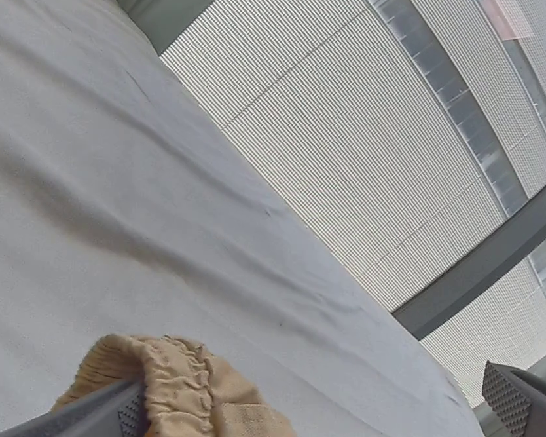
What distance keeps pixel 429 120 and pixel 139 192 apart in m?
1.039

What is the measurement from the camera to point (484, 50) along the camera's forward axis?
3.215 feet

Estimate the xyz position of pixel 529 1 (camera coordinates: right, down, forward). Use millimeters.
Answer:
(939, -815, 901)

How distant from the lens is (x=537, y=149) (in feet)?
3.678

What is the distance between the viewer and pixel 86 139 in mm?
339

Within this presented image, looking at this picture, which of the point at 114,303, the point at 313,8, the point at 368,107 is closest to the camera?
the point at 114,303

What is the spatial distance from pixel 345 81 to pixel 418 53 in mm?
273

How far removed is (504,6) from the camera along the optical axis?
914 millimetres

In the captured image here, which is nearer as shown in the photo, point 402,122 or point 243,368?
point 243,368

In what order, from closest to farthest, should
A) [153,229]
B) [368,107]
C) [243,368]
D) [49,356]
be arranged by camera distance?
[49,356] < [243,368] < [153,229] < [368,107]

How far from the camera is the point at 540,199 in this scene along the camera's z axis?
1.170m

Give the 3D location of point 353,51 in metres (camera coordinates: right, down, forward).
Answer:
(0.250, -0.535, 0.990)

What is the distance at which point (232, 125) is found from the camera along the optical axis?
1069 mm

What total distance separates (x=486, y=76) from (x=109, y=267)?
129.3 centimetres

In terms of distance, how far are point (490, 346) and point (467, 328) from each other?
0.210m

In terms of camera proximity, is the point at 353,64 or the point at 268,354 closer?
the point at 268,354

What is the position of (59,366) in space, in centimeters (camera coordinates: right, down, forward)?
(-12.6, 8.6, 17.5)

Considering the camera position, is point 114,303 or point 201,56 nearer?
point 114,303

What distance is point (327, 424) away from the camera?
348 mm

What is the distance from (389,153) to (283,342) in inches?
35.32

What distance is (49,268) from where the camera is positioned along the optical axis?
0.213 meters

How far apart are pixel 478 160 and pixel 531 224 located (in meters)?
0.367

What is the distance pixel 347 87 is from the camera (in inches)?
40.69
